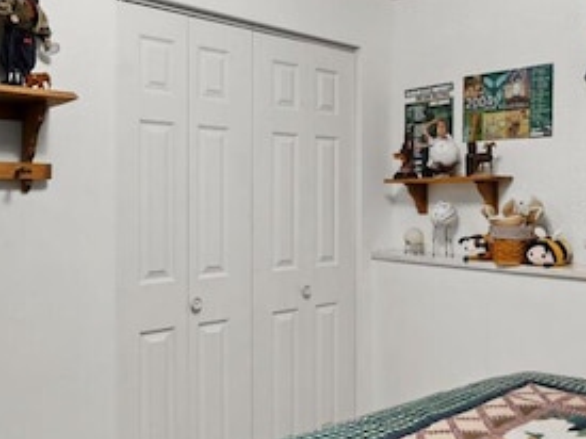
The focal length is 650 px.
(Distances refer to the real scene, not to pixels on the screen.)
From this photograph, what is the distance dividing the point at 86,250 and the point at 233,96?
0.90 m

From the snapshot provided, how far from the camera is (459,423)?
1561mm

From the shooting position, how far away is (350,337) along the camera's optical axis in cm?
329

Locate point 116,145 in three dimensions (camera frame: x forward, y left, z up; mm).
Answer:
(2469, 634, 271)

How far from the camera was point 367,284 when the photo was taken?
3.35 meters

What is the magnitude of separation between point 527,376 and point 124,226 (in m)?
1.55

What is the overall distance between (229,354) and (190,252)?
19.0 inches

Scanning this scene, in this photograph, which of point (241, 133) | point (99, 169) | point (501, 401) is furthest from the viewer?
point (241, 133)

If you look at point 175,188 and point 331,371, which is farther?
point 331,371

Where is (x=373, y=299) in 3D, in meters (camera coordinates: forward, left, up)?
(3.36, -0.43, -0.41)

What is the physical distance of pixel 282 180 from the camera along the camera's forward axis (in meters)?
3.01

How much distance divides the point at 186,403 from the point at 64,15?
1542mm

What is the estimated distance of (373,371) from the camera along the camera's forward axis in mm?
3367

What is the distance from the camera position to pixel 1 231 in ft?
7.32

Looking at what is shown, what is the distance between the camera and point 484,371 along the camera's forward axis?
112 inches

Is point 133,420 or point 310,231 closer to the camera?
point 133,420

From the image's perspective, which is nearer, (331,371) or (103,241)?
(103,241)

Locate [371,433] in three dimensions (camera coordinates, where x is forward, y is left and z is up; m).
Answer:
(1.52, -0.19, -0.50)

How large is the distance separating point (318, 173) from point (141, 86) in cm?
95

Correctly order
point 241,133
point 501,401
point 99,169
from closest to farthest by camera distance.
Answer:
1. point 501,401
2. point 99,169
3. point 241,133

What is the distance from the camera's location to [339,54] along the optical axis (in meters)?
3.23

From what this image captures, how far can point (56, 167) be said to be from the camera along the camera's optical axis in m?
2.33

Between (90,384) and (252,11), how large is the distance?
163 centimetres
